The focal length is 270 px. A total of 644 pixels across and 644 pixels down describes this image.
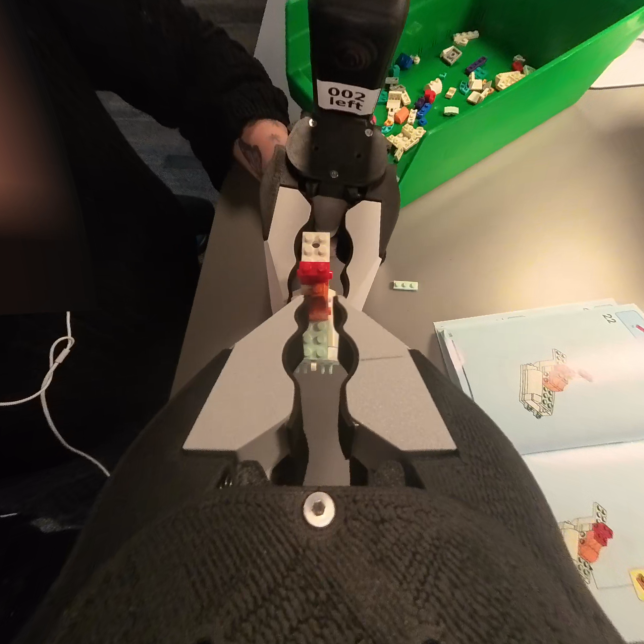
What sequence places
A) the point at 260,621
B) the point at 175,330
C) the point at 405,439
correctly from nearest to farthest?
the point at 260,621, the point at 405,439, the point at 175,330

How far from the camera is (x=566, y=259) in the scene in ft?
0.894

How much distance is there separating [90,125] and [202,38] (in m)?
0.153

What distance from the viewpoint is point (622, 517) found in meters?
0.208

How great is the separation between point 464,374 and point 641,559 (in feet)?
0.586

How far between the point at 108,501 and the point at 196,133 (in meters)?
0.376

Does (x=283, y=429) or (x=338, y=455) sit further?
(x=338, y=455)

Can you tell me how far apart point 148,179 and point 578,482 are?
48.2 centimetres

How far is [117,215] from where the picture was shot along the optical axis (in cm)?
24.2

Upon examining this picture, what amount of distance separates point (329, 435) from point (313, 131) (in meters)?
0.243

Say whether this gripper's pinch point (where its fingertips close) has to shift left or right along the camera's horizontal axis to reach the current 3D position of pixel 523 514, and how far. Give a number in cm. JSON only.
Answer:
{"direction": "right", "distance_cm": 4.0}

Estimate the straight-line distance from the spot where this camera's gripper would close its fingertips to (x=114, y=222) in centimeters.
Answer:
21.5

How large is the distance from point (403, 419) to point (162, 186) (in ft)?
1.198

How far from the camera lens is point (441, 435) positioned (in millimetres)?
67

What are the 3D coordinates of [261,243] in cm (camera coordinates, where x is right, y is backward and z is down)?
(-6.8, -30.5, -8.8)

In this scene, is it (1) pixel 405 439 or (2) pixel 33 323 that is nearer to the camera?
(1) pixel 405 439

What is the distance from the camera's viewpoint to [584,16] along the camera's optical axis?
0.927ft

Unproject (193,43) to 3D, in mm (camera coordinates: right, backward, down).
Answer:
(-129, -272, -280)

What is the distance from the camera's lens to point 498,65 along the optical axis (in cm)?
34.8

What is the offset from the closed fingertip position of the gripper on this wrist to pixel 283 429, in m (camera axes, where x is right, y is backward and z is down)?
(-0.010, 0.084, 0.041)

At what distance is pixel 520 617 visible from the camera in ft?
0.127

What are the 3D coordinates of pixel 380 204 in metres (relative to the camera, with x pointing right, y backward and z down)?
(0.041, -0.189, -0.083)

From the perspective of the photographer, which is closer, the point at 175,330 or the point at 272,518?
the point at 272,518

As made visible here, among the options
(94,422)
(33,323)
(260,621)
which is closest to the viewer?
(260,621)

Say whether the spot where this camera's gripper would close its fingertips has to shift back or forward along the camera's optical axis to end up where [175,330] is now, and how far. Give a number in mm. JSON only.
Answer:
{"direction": "forward", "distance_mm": 141}

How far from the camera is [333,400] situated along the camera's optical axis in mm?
252

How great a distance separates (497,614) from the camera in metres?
0.039
